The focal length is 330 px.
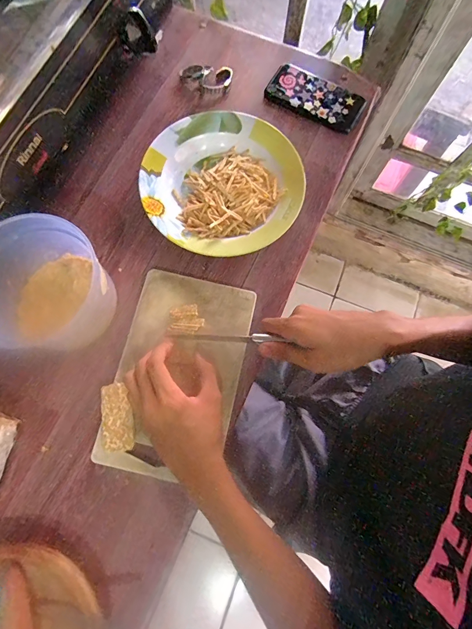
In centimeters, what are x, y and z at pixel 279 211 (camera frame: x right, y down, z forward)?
(6.0, -14.1, 44.8)

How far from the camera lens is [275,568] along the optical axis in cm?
34.9

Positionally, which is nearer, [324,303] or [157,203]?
[157,203]

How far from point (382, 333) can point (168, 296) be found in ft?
0.85

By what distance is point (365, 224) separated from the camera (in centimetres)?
106.7

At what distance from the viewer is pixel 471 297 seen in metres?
1.20

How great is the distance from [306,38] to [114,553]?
98.4 centimetres

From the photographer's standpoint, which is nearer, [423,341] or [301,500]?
[423,341]

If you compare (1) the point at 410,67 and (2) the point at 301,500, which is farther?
(1) the point at 410,67

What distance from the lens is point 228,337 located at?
1.362 feet

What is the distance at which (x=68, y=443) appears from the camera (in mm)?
395

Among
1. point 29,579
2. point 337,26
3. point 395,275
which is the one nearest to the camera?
point 29,579

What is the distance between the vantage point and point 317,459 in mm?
444

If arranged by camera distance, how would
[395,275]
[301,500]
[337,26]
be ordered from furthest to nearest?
[395,275] > [337,26] > [301,500]

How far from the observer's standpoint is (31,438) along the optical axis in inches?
15.37

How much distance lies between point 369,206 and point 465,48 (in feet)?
1.40

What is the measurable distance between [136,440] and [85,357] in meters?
0.13

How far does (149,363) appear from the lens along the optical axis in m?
0.35

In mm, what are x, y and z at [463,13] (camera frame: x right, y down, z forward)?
(410, -542, 587)

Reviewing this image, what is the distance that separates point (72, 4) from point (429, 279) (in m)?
1.23

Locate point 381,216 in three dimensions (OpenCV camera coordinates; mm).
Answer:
(470, -317, 1055)

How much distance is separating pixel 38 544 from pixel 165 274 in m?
0.33

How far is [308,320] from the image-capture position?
1.184 feet
